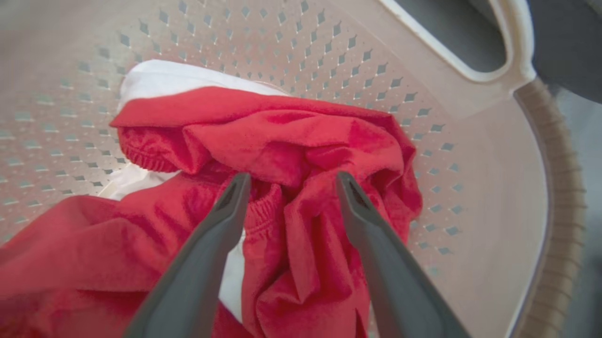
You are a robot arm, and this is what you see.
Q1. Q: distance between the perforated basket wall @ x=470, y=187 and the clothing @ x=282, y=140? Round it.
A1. Somewhere around 4 inches.

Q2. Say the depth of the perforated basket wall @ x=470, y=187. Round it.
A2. 5 inches or so.

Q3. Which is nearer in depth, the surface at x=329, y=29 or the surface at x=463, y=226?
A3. The surface at x=463, y=226 is nearer.

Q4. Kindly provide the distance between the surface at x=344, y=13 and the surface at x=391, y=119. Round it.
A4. Best guess: 3 inches.

